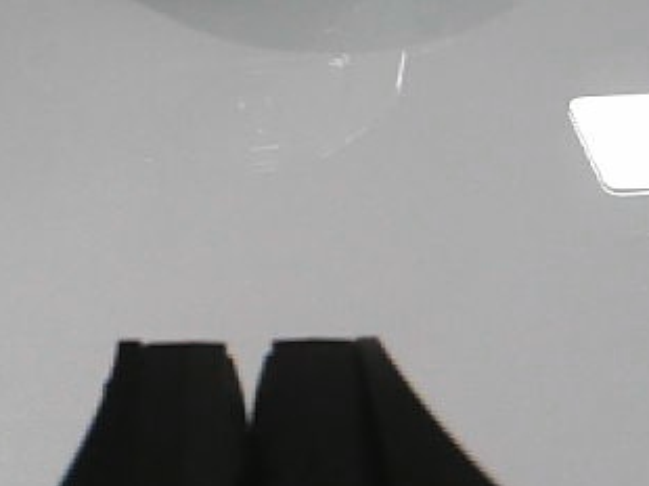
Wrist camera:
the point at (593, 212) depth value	432 mm
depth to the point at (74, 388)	359 mm
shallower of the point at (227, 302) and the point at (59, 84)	The point at (227, 302)
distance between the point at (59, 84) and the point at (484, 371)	248 mm
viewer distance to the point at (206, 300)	388 mm
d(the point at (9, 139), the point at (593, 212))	255 mm
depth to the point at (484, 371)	372 mm
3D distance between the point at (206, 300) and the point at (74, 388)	59 mm
